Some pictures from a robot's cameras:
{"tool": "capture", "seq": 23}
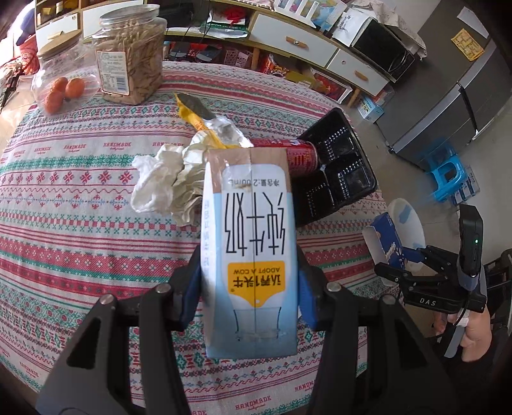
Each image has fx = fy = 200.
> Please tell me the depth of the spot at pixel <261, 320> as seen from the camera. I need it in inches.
3.4 inches
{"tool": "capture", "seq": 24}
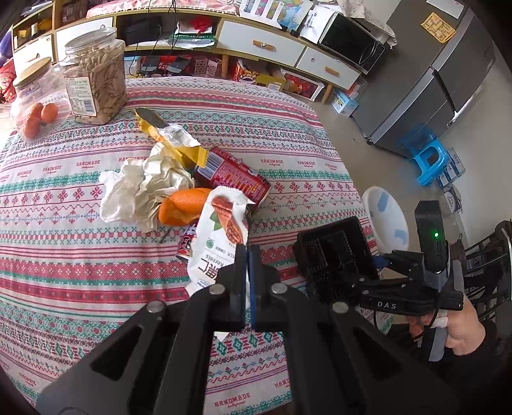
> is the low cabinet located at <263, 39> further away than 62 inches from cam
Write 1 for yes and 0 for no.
0
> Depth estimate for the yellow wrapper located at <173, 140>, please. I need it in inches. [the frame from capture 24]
7.3 inches
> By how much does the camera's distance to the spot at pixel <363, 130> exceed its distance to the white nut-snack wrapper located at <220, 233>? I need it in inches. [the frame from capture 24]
43.7 inches
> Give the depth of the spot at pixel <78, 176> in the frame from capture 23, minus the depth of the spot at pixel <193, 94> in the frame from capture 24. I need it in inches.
-6.5 inches
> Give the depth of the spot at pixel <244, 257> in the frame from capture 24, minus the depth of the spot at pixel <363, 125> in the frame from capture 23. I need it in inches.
-41.6 inches
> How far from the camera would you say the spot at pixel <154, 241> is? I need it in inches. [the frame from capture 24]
7.7 inches
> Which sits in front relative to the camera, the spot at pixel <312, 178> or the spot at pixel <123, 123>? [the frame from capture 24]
the spot at pixel <123, 123>
